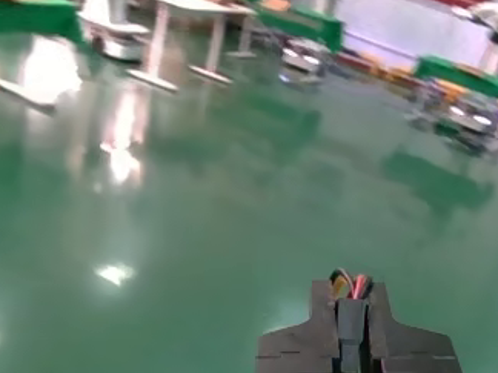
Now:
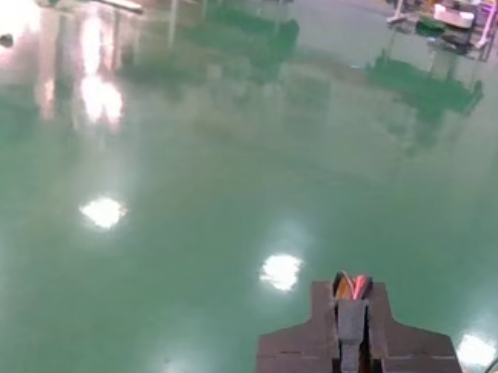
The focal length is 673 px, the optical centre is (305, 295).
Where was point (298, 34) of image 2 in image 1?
[321, 123]
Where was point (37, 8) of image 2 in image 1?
[79, 80]
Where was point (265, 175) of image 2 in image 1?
[282, 257]
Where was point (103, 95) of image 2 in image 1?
[130, 165]
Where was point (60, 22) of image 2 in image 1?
[98, 94]
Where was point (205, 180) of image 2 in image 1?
[225, 257]
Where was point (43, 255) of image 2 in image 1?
[68, 317]
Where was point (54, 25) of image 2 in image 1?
[92, 97]
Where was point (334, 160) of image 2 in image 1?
[348, 248]
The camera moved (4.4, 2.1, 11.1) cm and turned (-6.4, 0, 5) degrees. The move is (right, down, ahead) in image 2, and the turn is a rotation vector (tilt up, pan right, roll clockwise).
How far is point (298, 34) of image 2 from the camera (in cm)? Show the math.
In image 1: (321, 123)
Lens distortion: small
With the camera's turn undone = (321, 123) rotated by (6.4, 0, -5) degrees = (303, 40)
Parallax in y = 40 - 34 = 6 px, too small to triangulate
Depth ≈ 572.0 cm
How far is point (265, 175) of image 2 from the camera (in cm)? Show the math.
In image 1: (282, 257)
Lens distortion: small
With the camera's turn undone = (282, 257) rotated by (6.4, 0, -5) degrees = (275, 183)
Parallax in x = 275 - 265 = 10 px
Pixels from centre = 275 - 305 = -30 px
Depth = (focal length * move right - pixels from centre * move ahead) / parallax = (673 * 4.4 - (-30) * 11.1) / 10 = (2961.2 - (-333)) / 10 = 3294.2 / 10 = 329.4 cm
